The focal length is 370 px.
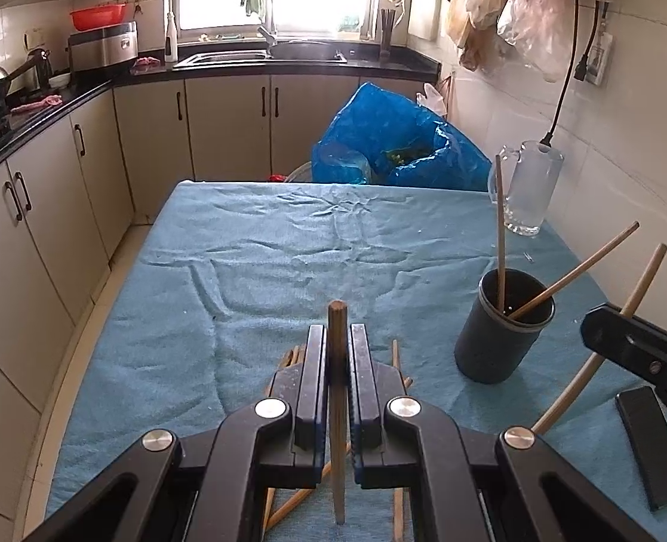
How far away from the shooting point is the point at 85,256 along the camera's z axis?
1.205 m

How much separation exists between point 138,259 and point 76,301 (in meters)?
0.997

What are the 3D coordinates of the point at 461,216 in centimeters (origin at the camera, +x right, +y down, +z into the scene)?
(22.6, -9.4, 61.2)

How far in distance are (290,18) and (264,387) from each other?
2019 millimetres

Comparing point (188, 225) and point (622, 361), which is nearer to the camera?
point (622, 361)

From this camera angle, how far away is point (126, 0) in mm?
1354

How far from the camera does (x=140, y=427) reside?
0.932ft

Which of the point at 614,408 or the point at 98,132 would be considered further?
the point at 98,132

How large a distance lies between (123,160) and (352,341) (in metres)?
1.780

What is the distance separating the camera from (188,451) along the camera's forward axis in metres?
0.071

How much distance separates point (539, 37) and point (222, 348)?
84.7 cm

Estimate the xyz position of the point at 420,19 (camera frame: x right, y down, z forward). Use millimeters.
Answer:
(403, -1155, 1370)

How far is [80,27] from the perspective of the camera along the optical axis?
3.922ft

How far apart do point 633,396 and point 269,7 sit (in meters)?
1.956

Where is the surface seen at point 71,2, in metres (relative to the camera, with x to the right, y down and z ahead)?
(-1.452, -1.419, 1.193)

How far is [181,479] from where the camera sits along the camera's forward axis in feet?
0.215

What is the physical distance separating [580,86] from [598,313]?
0.743 meters

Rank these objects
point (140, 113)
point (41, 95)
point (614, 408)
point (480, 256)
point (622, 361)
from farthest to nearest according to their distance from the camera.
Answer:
point (140, 113) → point (41, 95) → point (480, 256) → point (614, 408) → point (622, 361)

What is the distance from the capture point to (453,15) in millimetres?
957

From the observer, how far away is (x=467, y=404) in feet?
1.105

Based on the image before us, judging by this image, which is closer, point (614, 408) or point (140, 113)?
point (614, 408)

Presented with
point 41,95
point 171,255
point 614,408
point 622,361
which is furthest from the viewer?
point 41,95

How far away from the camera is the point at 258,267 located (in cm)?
47.3
